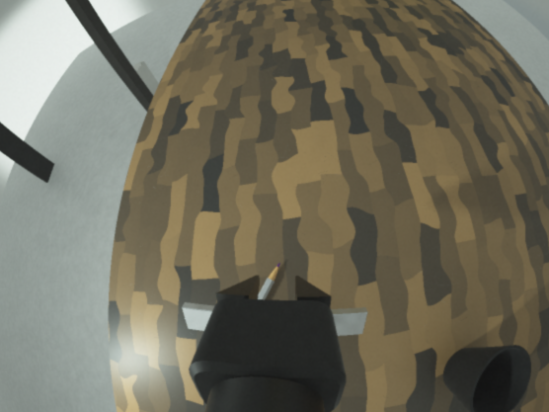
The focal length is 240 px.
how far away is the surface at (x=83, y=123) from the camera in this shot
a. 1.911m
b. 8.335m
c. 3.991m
a

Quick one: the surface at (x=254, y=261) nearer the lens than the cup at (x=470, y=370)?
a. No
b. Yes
a

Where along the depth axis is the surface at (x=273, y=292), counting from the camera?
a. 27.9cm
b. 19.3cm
a

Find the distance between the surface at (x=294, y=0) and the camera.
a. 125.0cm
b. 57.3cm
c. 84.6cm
b

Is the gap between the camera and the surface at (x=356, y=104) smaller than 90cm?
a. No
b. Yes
b

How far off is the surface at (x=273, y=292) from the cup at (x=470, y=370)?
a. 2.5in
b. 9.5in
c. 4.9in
b

